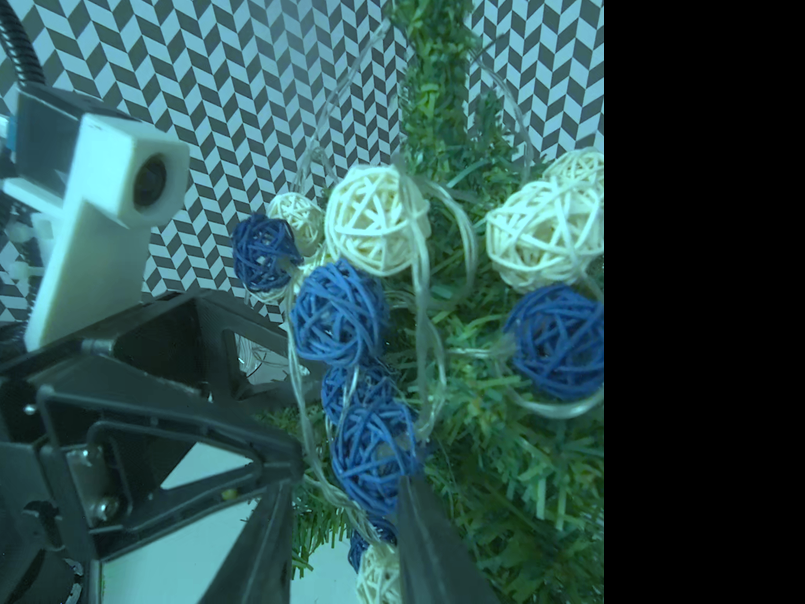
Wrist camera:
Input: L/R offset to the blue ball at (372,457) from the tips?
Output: Relative to the jaws, the side-to-side position of the blue ball at (372,457) is 13 mm right.
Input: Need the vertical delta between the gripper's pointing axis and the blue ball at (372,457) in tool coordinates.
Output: In the wrist view, the vertical jog that puts the tool tip in line with the blue ball at (372,457) is 7 mm up.
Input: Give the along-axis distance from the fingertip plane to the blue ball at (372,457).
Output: In the pointing direction, the distance still to close between the jaws and the blue ball at (372,457) is 6 mm.
